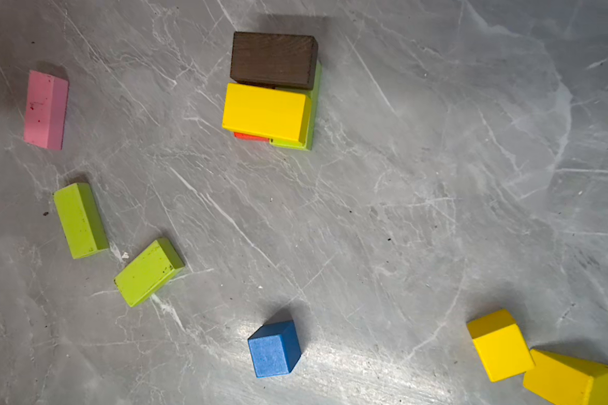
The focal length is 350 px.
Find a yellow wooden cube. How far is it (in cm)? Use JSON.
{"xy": [575, 382], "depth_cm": 22.4}
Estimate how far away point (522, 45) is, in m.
0.231
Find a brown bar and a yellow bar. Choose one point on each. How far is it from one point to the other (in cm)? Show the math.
Brown bar: pixel (271, 59), depth ≈ 24.2 cm
Yellow bar: pixel (268, 113), depth ≈ 24.6 cm
Offset across the image ≈ 3.4 cm
Depth offset = 24.6 − 24.2 = 0.4 cm
Distance = √(offset across the image² + depth offset²) = √(3.4² + 0.4²) = 3.4 cm
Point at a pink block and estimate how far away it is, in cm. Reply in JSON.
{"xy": [47, 89], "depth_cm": 30.8}
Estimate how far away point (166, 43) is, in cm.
29.2
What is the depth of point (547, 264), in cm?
24.1
